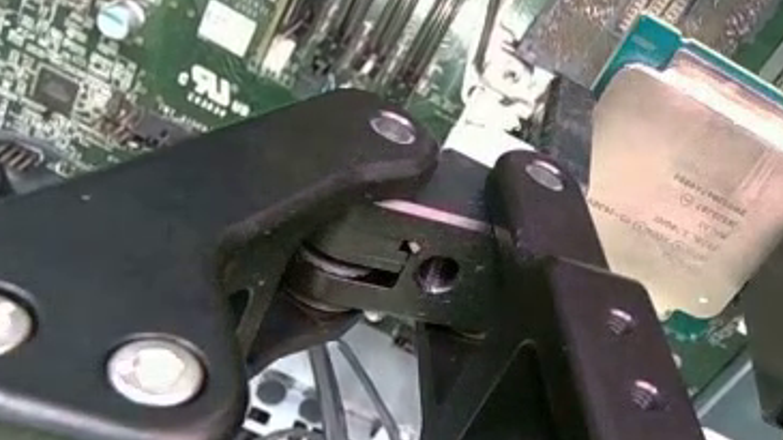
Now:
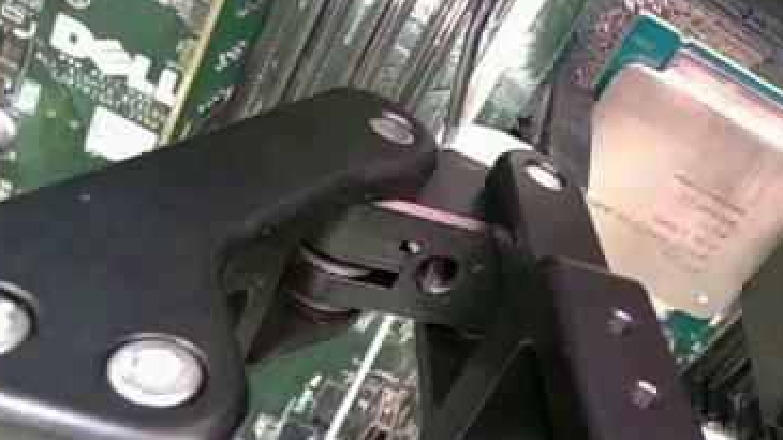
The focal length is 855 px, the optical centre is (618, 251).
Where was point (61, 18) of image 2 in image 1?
out of view
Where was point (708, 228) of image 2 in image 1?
moved
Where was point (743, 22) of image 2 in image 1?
out of view
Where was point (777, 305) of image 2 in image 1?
on the gripper
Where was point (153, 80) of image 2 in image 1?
out of view
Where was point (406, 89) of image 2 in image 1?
out of view
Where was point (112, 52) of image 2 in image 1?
out of view
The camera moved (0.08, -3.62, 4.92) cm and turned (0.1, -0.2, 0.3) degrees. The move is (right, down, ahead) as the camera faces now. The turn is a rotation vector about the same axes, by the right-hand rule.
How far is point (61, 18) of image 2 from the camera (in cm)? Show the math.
Match in image 1: out of view, so can't triangulate
Depth by eye: about 16.7 cm
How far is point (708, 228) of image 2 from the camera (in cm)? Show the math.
Match in image 1: it moved, so can't triangulate
Depth by eye: about 15.3 cm
